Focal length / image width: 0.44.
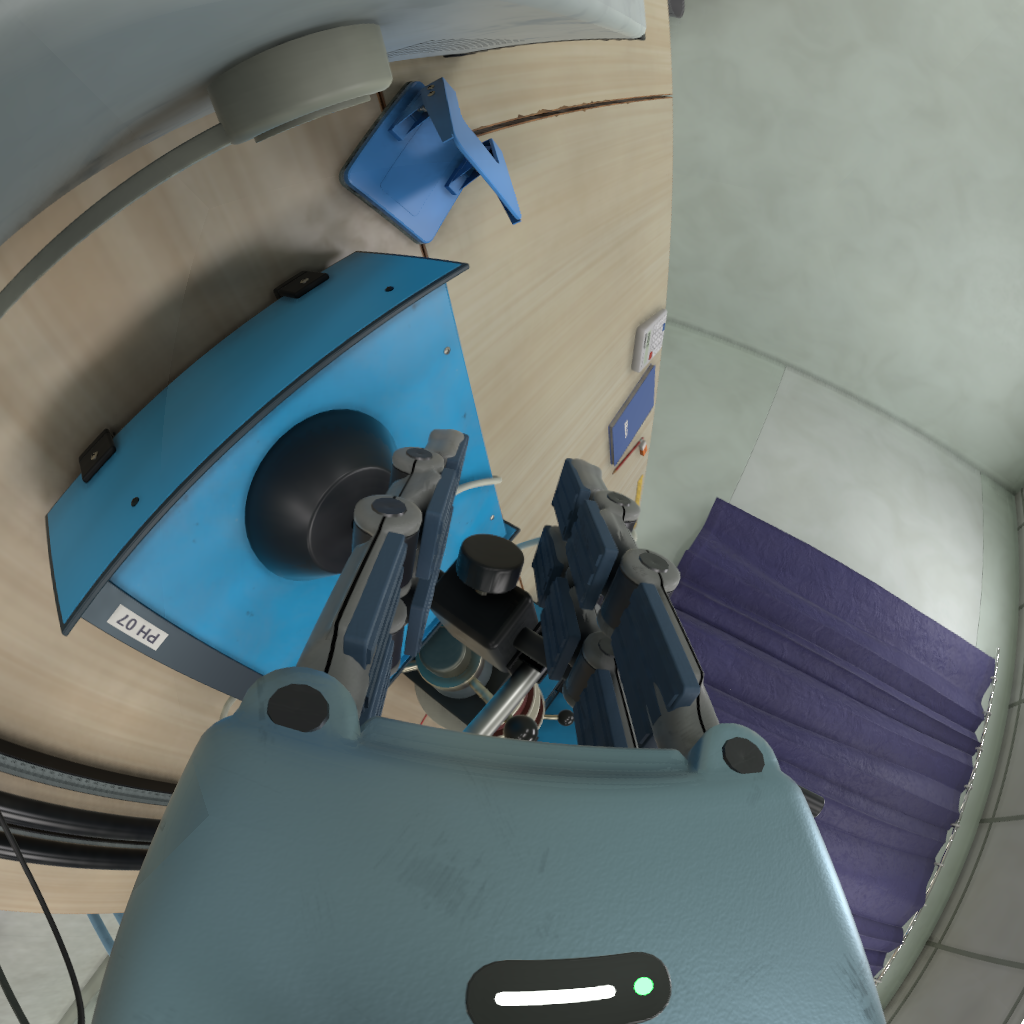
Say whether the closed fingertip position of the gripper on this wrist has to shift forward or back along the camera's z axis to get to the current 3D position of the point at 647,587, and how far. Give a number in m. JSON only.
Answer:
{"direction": "back", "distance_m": 0.055}

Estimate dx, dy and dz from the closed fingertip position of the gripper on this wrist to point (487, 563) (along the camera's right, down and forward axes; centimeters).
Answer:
(-0.5, 1.2, 0.7)

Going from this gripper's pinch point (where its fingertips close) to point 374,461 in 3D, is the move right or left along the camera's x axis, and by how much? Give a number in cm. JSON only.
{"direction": "left", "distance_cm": 6.6}

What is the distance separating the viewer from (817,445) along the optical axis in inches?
88.85

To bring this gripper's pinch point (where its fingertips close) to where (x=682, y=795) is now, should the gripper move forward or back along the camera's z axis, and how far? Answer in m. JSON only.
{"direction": "back", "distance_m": 0.104}

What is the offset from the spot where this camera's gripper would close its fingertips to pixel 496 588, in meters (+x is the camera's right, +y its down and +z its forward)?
(-0.002, 0.021, 0.010)

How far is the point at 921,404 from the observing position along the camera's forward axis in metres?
2.049

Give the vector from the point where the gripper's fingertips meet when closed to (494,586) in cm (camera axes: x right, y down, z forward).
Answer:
(-0.3, 2.0, 0.9)

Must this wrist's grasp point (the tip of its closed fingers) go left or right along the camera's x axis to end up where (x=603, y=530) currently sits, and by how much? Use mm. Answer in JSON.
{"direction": "right", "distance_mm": 27}

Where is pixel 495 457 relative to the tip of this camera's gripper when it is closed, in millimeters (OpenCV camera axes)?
(-19, -79, 445)

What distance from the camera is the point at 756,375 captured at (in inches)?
103.80

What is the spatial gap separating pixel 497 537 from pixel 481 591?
2.2cm

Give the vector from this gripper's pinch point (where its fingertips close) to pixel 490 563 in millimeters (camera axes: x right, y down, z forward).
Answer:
(-4, 12, 8)

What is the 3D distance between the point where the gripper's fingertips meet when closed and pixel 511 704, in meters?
0.077

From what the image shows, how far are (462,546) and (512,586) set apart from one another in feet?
0.077

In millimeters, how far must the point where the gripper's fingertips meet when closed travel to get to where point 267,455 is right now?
125

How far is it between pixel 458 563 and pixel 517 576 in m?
0.022

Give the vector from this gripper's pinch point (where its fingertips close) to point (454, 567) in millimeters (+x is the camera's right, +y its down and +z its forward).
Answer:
(-20, 16, 33)

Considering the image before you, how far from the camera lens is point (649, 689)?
7.7cm

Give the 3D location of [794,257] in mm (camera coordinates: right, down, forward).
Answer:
(1726, -1555, 2052)
